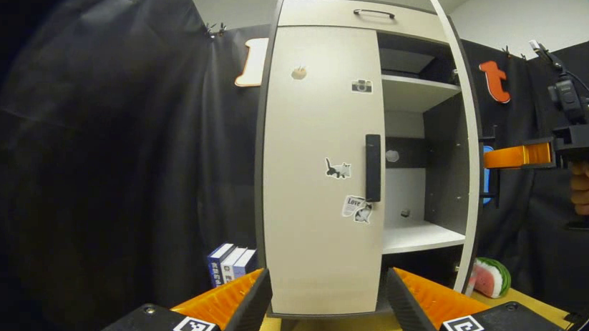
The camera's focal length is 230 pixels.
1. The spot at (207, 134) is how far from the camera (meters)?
Somewhere near 0.95 m.
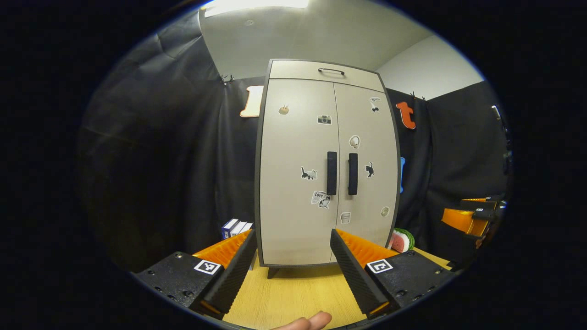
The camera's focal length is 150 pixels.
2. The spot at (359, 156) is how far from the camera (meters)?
Somewhere near 0.45 m.
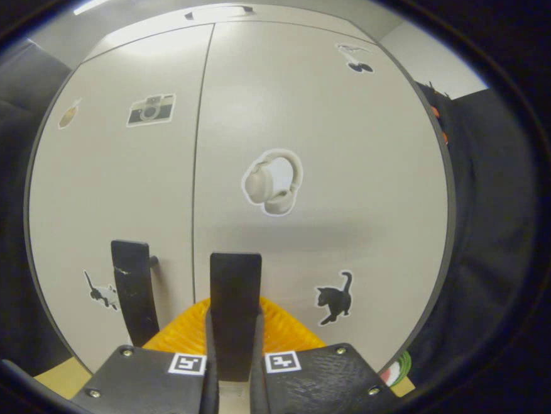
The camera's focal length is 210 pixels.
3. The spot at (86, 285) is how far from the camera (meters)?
Somewhere near 0.13 m.
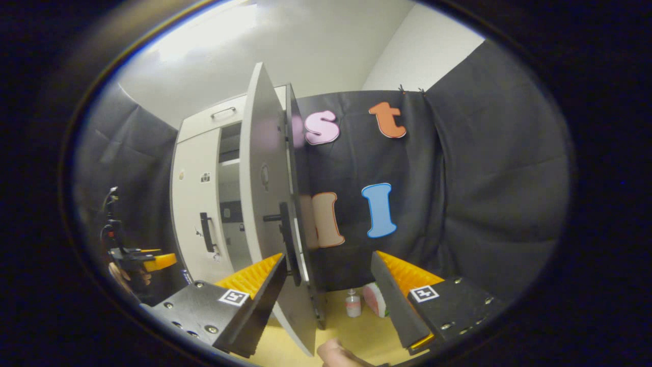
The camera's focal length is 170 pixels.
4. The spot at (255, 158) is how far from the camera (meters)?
Somewhere near 0.21 m.
